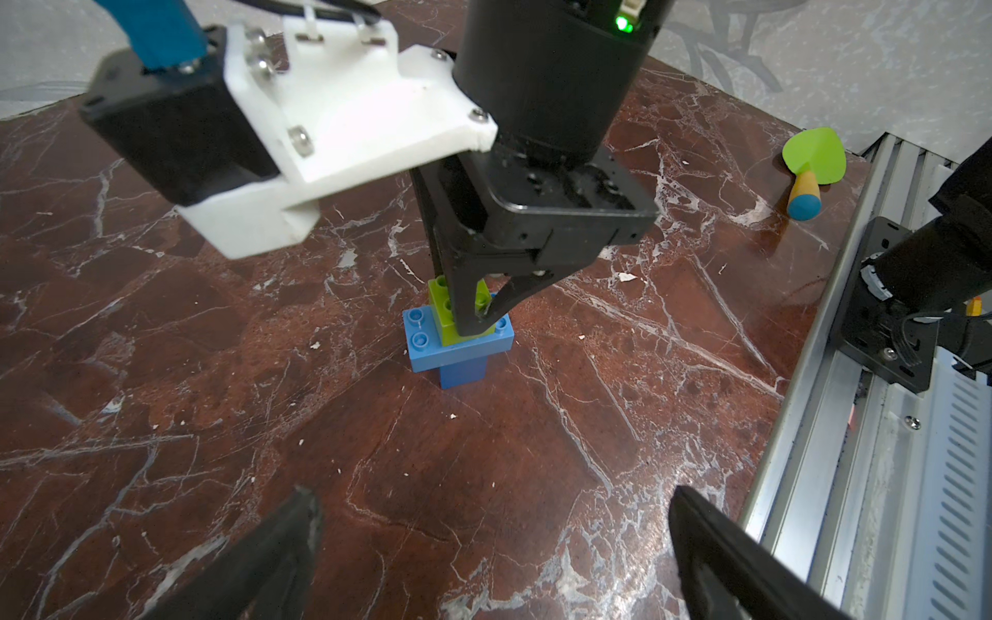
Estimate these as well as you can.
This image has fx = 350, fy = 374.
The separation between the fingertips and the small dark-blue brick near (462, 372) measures 15.0cm.
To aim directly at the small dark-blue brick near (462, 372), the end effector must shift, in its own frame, down.
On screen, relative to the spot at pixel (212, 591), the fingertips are higher.
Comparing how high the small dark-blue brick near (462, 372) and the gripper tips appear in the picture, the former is higher.
